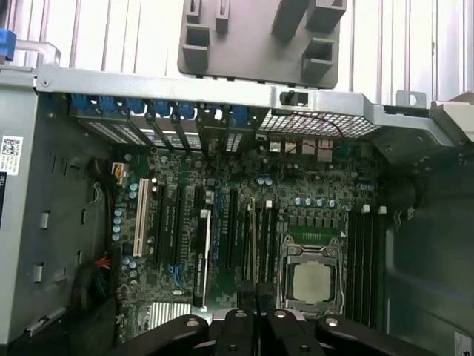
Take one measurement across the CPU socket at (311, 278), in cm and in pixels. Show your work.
True size ≈ 8.1 cm
Edge pixels: (311, 245), (311, 317)
Size in pixels = 317 - 245 = 72 px
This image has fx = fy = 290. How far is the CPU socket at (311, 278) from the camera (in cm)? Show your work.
Distance from the camera = focal length · true size / size in pixels = 290 · 8.1 / 72 = 32.6 cm
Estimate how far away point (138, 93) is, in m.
0.195
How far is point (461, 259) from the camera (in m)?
0.236
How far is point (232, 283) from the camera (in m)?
0.336
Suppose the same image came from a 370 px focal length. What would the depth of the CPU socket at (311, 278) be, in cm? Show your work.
Distance from the camera = focal length · true size / size in pixels = 370 · 8.1 / 72 = 41.6 cm
